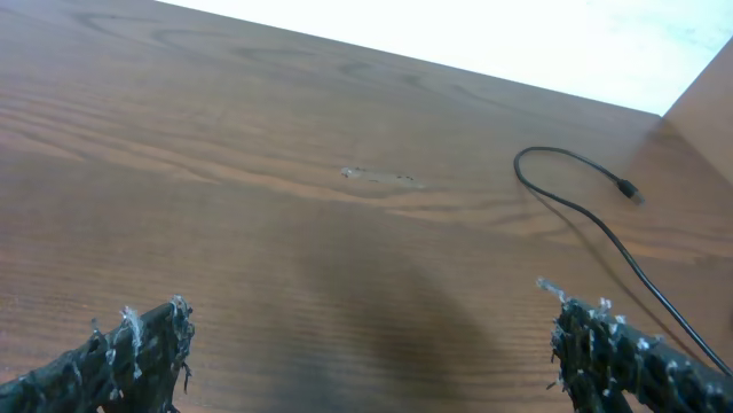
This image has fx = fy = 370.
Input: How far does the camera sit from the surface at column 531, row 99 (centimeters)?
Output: 55.9 centimeters.
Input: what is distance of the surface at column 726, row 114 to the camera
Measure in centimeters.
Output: Around 53.6 centimeters.
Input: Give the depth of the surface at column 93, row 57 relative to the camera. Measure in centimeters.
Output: It's roughly 39.3 centimeters from the lens.
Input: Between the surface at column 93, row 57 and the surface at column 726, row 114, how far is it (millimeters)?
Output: About 829 millimeters apart.
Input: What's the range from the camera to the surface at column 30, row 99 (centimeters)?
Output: About 33.0 centimeters.
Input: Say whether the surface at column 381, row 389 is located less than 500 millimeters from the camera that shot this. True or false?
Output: True.
